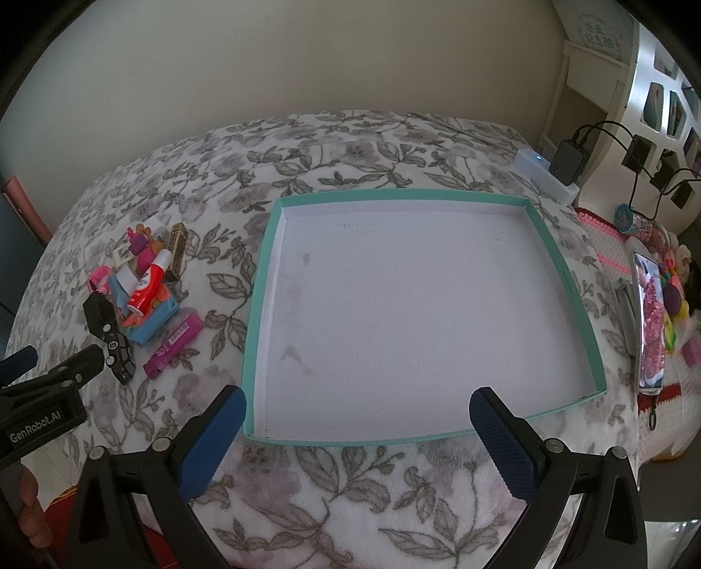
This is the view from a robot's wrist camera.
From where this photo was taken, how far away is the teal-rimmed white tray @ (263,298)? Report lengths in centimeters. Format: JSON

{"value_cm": 21}

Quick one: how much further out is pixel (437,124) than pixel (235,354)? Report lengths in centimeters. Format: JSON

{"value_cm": 19}

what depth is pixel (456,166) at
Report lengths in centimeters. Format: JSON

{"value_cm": 33}

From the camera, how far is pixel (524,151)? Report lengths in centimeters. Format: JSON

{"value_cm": 32}

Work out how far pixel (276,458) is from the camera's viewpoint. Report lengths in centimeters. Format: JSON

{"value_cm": 17}

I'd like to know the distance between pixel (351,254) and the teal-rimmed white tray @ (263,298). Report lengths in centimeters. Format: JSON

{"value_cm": 9}

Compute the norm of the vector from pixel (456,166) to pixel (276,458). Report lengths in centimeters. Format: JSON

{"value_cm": 40}

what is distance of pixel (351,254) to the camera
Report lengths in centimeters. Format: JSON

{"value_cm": 25}

